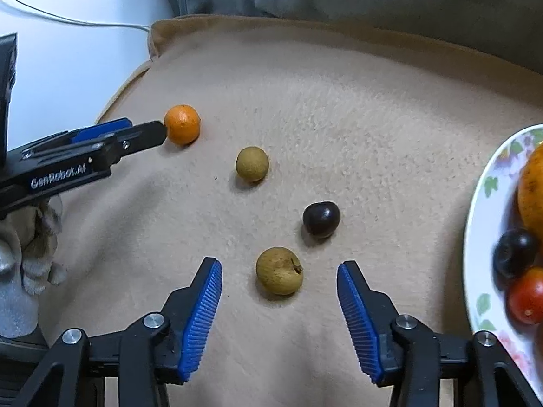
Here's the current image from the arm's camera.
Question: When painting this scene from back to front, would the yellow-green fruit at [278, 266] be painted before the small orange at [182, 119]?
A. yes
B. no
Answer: B

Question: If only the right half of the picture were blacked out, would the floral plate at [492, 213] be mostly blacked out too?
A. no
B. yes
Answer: B

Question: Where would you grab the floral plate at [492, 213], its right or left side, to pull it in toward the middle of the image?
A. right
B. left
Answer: B

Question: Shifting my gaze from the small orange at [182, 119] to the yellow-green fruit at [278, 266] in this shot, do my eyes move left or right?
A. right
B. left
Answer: A

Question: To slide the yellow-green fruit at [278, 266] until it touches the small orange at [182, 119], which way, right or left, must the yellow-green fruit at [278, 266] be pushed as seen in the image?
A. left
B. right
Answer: A

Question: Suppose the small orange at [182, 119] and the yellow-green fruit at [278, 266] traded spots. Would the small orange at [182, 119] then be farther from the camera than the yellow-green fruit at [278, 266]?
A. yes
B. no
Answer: B

